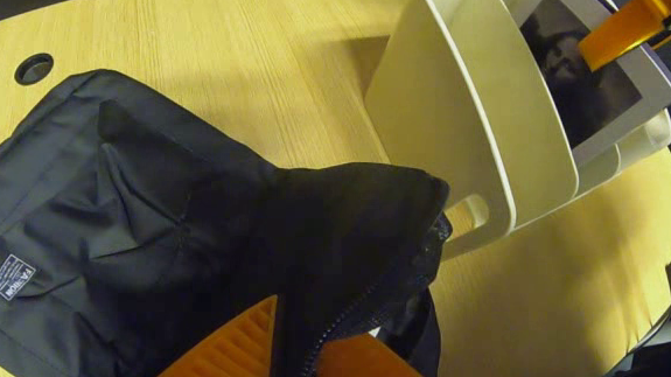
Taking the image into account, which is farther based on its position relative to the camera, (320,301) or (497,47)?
(497,47)

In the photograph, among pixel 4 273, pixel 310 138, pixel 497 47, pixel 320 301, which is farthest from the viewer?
pixel 310 138

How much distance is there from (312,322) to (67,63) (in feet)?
1.569

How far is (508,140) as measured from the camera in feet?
1.139

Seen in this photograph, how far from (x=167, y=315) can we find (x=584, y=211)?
53.8 centimetres

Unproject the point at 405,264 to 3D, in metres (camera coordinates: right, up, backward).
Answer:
(0.024, -0.029, -0.123)

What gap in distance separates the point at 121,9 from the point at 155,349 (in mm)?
495

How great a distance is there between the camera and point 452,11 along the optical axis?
0.344 m

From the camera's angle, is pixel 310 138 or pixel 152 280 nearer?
pixel 152 280

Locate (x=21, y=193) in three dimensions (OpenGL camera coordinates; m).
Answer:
(-0.260, -0.011, -0.231)

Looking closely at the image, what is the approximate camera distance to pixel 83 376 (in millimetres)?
207

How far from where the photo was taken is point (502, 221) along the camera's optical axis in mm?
263

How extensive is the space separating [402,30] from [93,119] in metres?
0.300

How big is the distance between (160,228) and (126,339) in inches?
4.32

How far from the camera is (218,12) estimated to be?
439mm

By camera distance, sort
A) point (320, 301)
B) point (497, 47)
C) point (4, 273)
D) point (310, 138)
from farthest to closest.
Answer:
point (310, 138) > point (497, 47) > point (4, 273) > point (320, 301)

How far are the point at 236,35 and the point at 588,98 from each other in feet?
1.381

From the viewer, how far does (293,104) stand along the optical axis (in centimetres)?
41.2

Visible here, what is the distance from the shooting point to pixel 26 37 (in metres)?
0.357

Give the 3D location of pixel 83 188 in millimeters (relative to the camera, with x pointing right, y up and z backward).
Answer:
(-206, -4, -257)

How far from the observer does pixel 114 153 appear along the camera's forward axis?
0.271 m

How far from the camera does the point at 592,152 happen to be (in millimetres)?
306
